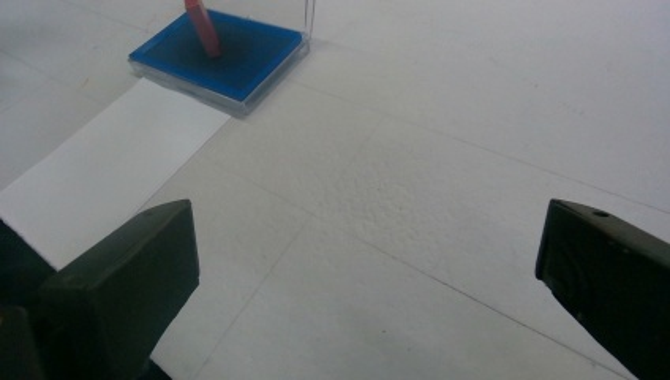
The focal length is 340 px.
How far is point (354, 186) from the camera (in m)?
0.213
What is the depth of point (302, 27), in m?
0.316
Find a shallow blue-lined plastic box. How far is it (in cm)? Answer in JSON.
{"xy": [229, 81], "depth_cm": 26.0}
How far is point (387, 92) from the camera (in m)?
0.256
